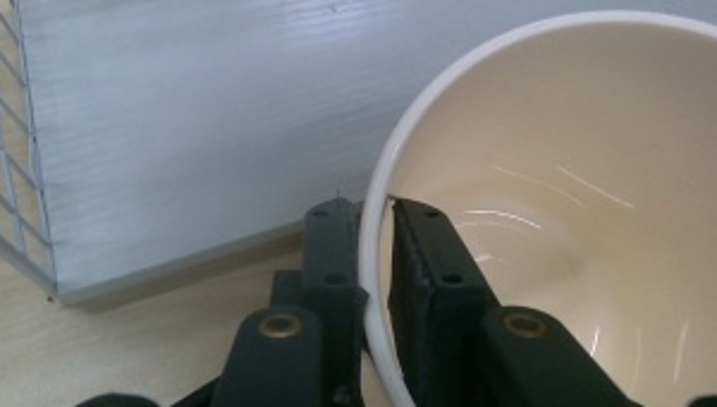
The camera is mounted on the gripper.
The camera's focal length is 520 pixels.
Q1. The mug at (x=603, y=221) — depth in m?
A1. approximately 0.178 meters

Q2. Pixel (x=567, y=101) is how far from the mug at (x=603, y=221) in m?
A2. approximately 0.052 meters

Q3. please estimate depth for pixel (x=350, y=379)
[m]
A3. approximately 0.078 meters

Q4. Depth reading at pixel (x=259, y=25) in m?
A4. approximately 0.229 meters

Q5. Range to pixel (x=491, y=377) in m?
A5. approximately 0.069 meters

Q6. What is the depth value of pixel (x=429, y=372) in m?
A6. approximately 0.079 meters

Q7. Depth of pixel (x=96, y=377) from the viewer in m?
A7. approximately 0.165 meters

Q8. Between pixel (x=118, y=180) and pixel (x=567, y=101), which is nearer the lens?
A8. pixel (x=567, y=101)

